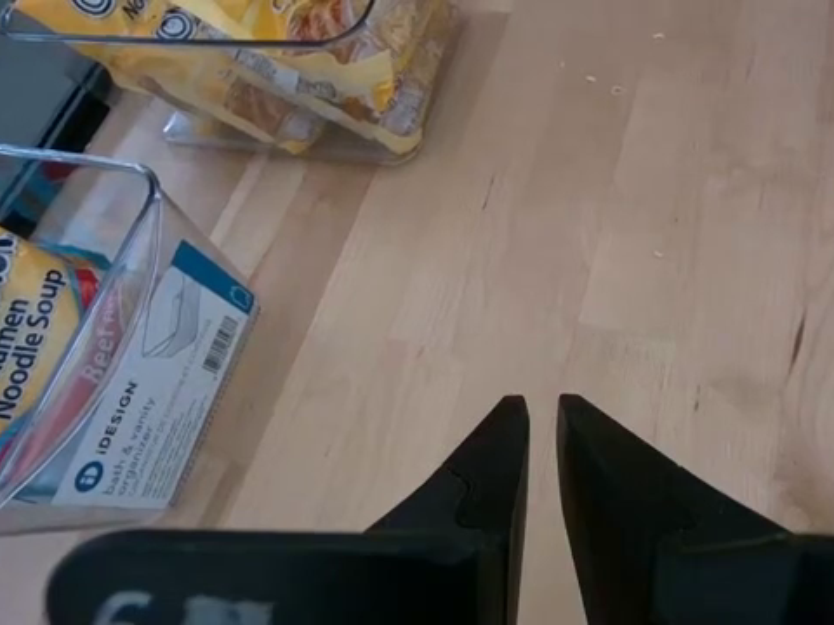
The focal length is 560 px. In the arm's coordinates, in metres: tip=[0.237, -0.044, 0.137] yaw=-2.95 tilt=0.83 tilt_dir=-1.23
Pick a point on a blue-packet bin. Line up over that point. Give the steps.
Blue-packet bin: at (30, 367)
Going straight down, the gripper lands at: (565, 517)
Offset right in the image ≈ -0.223 m
Offset up in the image ≈ 0.058 m
Image right, in the arm's axes = (cos(yaw), sin(yaw)) = (cos(-2.95), sin(-2.95)) = (-0.982, -0.190)
Image up, in the arm's axes = (-sin(yaw), cos(yaw)) = (0.190, -0.982)
Move = offset right × image right + offset up × image up = -0.223 × (-0.982, -0.190) + 0.058 × (0.190, -0.982) = (0.230, -0.015) m
Goal = tip + move = (0.237, -0.044) + (0.230, -0.015) = (0.467, -0.059) m
Length of the move = √(0.230² + (-0.015)²) = 0.230 m
Lined up before the move (within 0.02 m)? 0.230 ≥ 0.02, so no
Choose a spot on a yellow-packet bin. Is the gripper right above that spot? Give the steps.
Yellow-packet bin: at (254, 59)
Going straight down, the gripper lands at: (565, 517)
Offset right in the image ≈ -0.137 m
Offset up in the image ≈ 0.209 m
Image right, in the arm's axes = (cos(yaw), sin(yaw)) = (cos(-2.95), sin(-2.95)) = (-0.982, -0.190)
Image up, in the arm's axes = (-sin(yaw), cos(yaw)) = (0.190, -0.982)
Move = offset right × image right + offset up × image up = -0.137 × (-0.982, -0.190) + 0.209 × (0.190, -0.982) = (0.174, -0.179) m
Goal = tip + move = (0.237, -0.044) + (0.174, -0.179) = (0.411, -0.223) m
Length of the move = √(0.174² + (-0.179)²) = 0.250 m
Lined up (within 0.02 m)? 0.250 ≥ 0.02, so no
